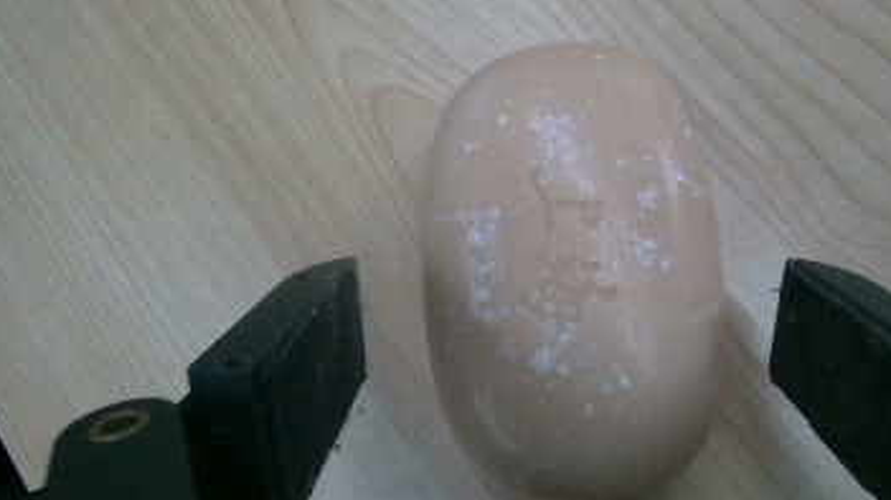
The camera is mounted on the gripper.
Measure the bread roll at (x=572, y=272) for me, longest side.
8.9 centimeters
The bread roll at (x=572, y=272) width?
5.6 centimeters
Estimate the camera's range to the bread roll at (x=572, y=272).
9.7 centimeters
